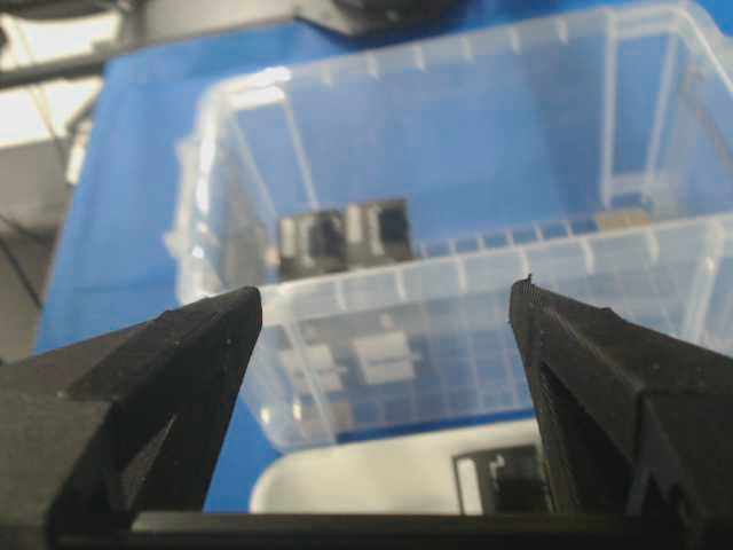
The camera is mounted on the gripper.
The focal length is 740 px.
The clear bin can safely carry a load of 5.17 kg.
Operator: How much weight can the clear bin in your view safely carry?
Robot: 5.17 kg
Operator: I want to know how far pixel (x=418, y=189) is from the camera. I need it in mm. Roughly is fine. Digits only.
Robot: 575
Operator: For this image, determine the depth of pixel (x=198, y=136). I need it in mm. Roughly is fine. Digits only.
Robot: 468
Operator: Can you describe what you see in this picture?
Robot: Between two dark gripper fingers there is a clear bin with a couple of small black and white items in it, and a white rounded object with another black and white item sits in front of it, on a blue surface.
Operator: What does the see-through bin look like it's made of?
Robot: It looks like it's made of clear plastic.
Operator: Distance from pixel (x=343, y=525) to the case at (x=459, y=276) in mm? Roughly is fine. Digits only.
Robot: 291
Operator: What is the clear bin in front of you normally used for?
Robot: Storing or carrying items
Operator: which is deeper the case at (x=459, y=276) or pixel (x=497, y=204)
Robot: pixel (x=497, y=204)
